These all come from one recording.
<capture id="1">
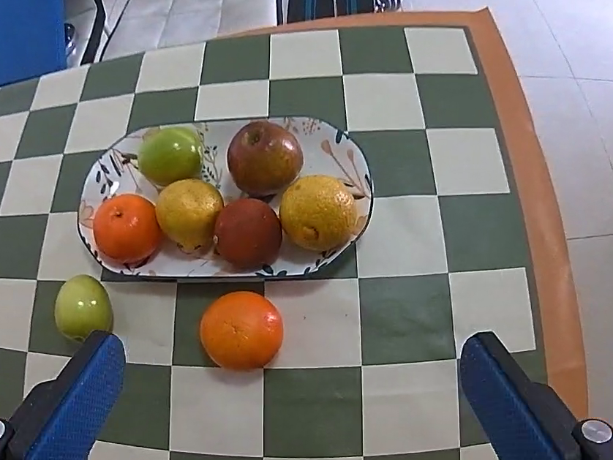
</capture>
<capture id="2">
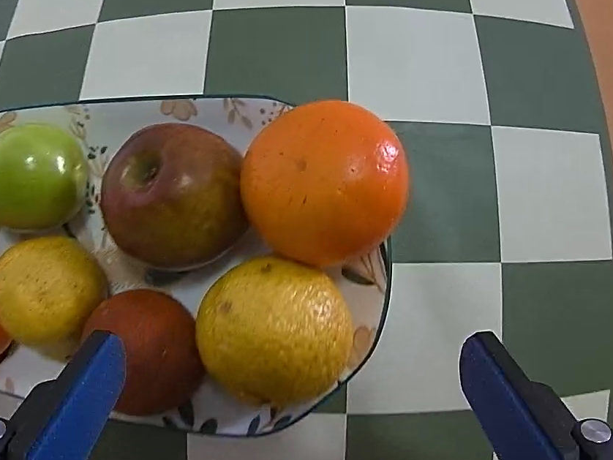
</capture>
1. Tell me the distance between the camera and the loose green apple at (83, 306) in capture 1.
Somewhere near 13.9 inches.
